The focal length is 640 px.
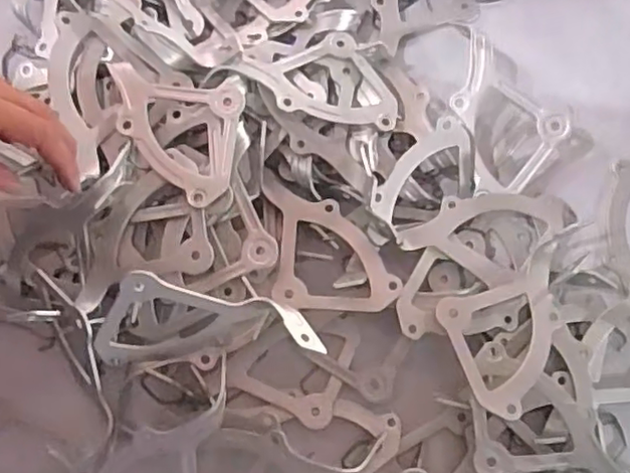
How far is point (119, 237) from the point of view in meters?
0.451

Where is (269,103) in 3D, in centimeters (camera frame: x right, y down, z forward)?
(-3.3, -9.7, 46.6)

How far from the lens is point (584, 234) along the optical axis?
1.631 ft

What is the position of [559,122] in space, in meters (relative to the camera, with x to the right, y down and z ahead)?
(0.179, -0.084, 0.471)

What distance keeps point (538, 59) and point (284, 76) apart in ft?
0.704

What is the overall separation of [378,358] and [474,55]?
238 millimetres

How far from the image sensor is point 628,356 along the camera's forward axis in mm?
482

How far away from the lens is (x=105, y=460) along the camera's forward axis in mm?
441

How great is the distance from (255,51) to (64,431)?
311mm

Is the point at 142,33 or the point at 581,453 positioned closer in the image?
the point at 581,453

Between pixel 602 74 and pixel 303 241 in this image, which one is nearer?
pixel 303 241

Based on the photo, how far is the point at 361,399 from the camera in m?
0.468

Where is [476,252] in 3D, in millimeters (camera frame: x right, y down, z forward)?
(122, 12, 485)

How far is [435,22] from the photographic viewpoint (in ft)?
1.746

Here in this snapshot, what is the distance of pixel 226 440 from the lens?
0.442 metres

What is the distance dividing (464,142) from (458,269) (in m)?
0.095

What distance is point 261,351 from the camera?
0.480m

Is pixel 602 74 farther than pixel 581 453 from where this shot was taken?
Yes

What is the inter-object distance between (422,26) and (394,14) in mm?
25

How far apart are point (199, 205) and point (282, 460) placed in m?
0.183

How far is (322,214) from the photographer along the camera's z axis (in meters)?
0.470
